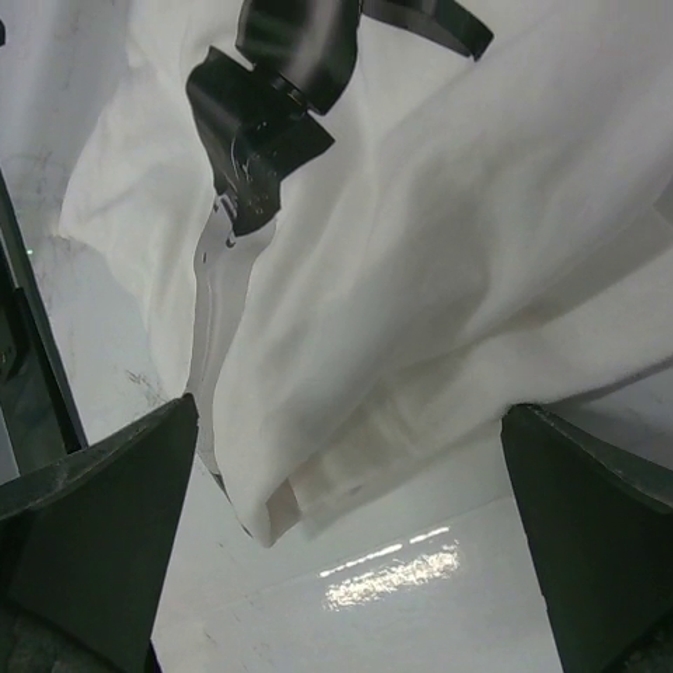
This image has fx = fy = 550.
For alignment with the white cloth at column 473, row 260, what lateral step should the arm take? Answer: 0.03 m to the right
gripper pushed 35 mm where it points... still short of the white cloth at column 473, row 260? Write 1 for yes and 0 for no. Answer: 0
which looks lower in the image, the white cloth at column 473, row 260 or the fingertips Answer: the fingertips
